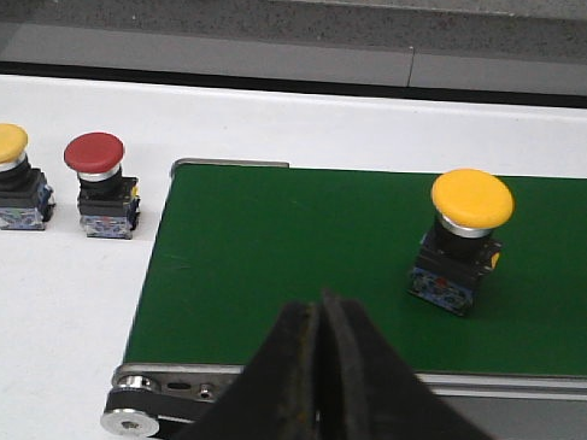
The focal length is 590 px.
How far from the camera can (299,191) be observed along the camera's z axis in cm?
38.9

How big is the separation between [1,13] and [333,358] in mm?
561

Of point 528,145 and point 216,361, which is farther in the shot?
point 528,145

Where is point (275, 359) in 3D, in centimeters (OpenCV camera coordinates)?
(-0.3, 2.2, 9.2)

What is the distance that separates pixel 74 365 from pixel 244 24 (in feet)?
1.05

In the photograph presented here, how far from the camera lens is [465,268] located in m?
0.30

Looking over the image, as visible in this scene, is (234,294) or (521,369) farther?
(234,294)

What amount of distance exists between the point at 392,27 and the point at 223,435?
19.57 inches

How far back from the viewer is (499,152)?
52.2cm

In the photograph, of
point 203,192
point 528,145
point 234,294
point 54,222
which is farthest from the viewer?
point 528,145

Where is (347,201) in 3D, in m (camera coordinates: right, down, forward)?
(0.035, -0.012, 0.382)

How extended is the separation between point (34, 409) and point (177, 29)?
0.34 meters

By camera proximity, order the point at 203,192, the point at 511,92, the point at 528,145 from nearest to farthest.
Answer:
the point at 203,192 < the point at 528,145 < the point at 511,92

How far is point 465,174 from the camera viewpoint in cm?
29.2

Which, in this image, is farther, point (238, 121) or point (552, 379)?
point (238, 121)

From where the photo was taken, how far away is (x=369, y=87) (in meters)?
0.58

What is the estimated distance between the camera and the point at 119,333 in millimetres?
392

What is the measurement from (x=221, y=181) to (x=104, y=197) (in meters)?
0.09

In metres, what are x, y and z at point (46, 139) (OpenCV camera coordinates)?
(-0.214, -0.070, 0.524)

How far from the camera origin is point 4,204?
431mm

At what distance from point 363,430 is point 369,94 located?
0.53 metres

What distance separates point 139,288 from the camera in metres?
0.42

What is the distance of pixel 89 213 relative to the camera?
0.43 meters
